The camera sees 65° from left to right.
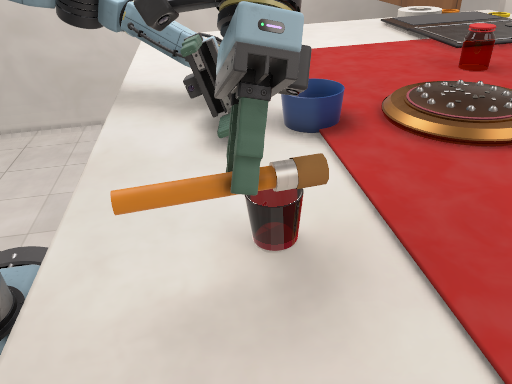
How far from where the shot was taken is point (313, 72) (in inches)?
35.05

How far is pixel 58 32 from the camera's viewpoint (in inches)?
97.07

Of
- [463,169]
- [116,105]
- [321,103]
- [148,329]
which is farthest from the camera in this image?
[116,105]

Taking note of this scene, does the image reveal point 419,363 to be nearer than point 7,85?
Yes

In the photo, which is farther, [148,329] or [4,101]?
[4,101]

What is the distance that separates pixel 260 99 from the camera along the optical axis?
1.005 feet

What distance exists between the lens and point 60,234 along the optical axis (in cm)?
43.2

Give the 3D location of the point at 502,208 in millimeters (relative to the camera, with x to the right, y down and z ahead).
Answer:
(258, 17, 422)

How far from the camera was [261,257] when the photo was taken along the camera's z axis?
0.385 metres

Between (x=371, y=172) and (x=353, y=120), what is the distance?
17.1cm

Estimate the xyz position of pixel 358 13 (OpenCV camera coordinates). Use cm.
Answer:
(68.1, -118.6, 268.0)

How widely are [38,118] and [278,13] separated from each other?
9.418ft

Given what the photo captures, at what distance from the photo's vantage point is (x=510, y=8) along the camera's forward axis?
1.557 meters

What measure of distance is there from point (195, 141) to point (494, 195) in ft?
1.332

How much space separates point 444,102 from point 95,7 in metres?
0.640

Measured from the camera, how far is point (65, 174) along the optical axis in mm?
2187

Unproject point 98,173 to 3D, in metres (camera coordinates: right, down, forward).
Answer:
(-0.214, -0.025, 0.547)

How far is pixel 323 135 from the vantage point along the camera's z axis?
604mm

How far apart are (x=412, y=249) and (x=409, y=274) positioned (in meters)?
0.028

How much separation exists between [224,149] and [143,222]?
193mm

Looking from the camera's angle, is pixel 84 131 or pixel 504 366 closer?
pixel 504 366

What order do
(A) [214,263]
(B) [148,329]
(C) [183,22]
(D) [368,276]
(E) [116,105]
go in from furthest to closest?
1. (C) [183,22]
2. (E) [116,105]
3. (A) [214,263]
4. (D) [368,276]
5. (B) [148,329]

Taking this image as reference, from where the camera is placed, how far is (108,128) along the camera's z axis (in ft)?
2.247
